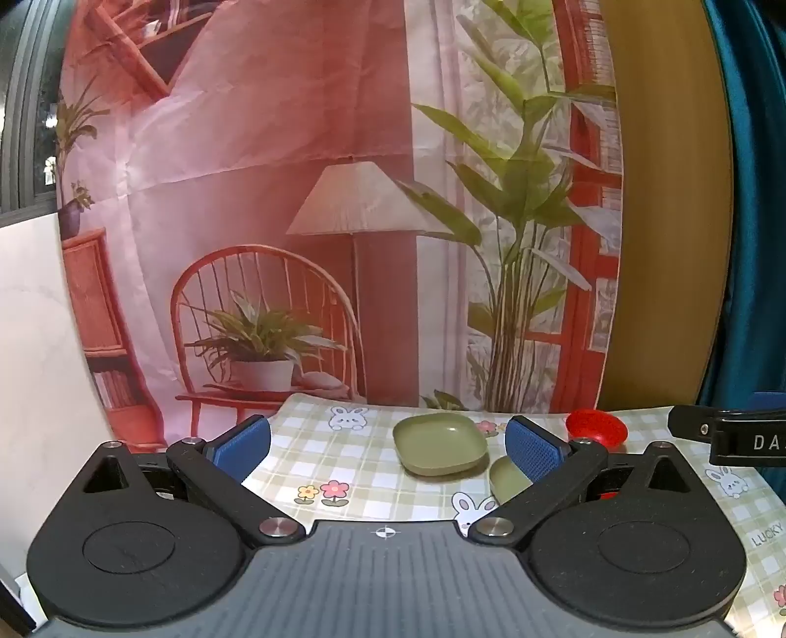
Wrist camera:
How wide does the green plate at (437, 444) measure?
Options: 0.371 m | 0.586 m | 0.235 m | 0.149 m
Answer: 0.149 m
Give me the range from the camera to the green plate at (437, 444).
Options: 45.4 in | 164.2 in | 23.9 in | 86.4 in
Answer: 23.9 in
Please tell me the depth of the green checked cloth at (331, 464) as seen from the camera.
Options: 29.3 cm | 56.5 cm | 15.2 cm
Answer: 56.5 cm
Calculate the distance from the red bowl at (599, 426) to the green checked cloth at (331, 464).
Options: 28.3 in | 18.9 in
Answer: 18.9 in
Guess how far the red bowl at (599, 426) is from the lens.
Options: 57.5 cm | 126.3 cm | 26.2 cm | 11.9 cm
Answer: 57.5 cm
